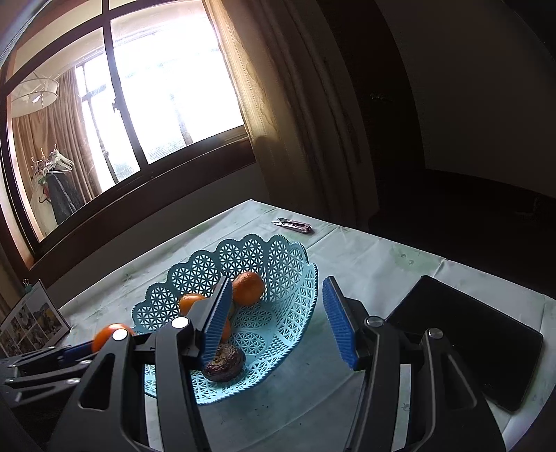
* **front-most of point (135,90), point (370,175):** point (135,90)
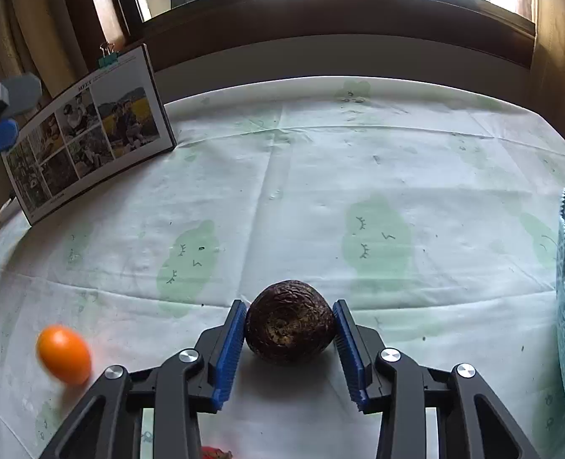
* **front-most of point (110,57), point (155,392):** point (155,392)
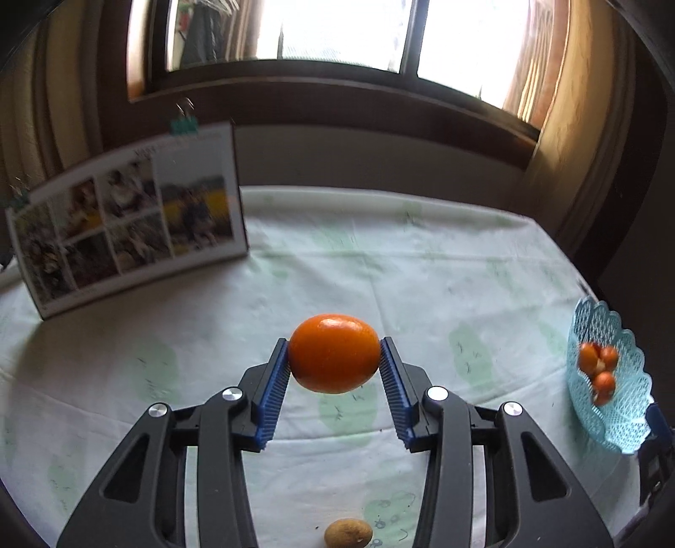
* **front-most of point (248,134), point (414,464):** point (414,464)
